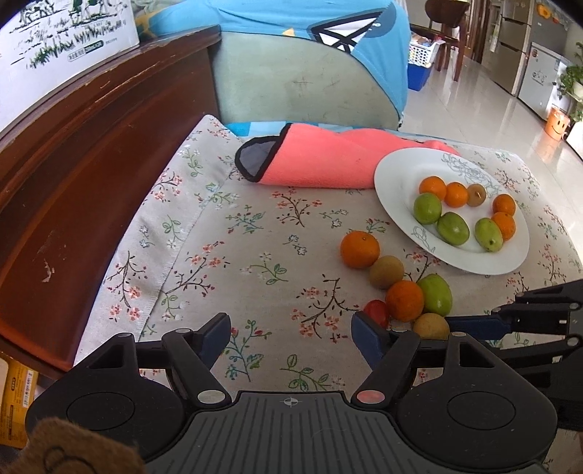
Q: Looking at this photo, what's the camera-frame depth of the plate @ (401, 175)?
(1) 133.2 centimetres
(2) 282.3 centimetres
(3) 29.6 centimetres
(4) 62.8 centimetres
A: 3
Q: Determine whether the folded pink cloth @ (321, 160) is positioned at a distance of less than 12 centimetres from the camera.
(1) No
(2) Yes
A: 1
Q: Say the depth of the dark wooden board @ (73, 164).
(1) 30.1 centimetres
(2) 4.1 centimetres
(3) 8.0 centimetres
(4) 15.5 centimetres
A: 4
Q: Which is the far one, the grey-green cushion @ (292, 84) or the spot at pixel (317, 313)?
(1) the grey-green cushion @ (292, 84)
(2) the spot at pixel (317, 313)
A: 1
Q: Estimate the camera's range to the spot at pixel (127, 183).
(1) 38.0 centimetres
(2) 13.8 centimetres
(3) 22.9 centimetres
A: 3
